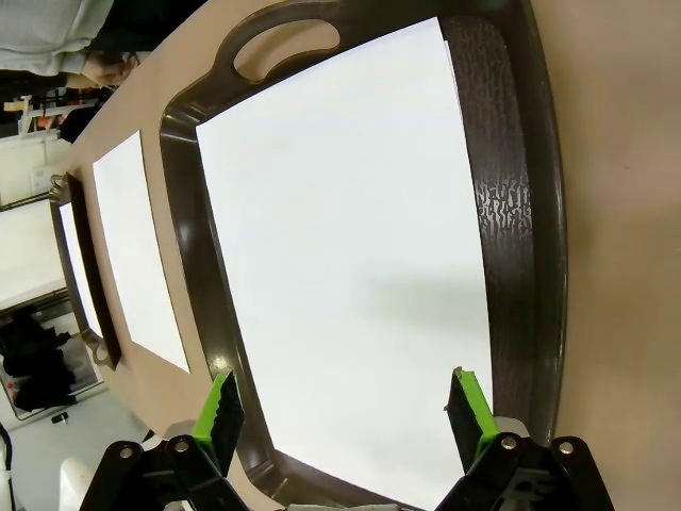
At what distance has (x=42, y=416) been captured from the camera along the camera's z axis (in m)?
3.26

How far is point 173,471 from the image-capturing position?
0.277 ft

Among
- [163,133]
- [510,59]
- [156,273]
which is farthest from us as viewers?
[156,273]

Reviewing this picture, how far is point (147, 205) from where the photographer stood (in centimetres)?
39.5

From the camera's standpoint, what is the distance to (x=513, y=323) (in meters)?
0.17

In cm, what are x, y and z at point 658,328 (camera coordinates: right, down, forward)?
(14.0, 2.7, 12.7)

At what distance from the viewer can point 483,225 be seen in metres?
0.17

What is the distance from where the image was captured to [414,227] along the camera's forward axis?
190 millimetres

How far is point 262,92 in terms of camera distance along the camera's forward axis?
0.23 metres

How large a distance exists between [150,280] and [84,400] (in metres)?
4.54

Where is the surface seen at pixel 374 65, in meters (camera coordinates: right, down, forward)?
(0.017, -0.103, 0.177)

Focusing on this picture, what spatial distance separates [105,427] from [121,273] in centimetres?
462.8

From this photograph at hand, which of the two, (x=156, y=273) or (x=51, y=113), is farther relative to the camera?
(x=51, y=113)

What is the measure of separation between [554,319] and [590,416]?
64 mm

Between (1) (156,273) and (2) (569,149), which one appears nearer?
(2) (569,149)

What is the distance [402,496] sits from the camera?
249mm

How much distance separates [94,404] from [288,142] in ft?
16.02

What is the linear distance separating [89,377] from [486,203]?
4766 mm

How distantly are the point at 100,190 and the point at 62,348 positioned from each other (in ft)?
13.38

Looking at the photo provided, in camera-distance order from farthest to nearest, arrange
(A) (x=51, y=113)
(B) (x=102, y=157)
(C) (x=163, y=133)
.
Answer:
(A) (x=51, y=113) → (B) (x=102, y=157) → (C) (x=163, y=133)

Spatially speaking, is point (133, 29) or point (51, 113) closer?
point (133, 29)

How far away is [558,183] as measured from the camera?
12.5cm

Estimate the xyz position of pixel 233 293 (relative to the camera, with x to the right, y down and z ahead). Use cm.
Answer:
(-8.9, 2.1, 31.0)
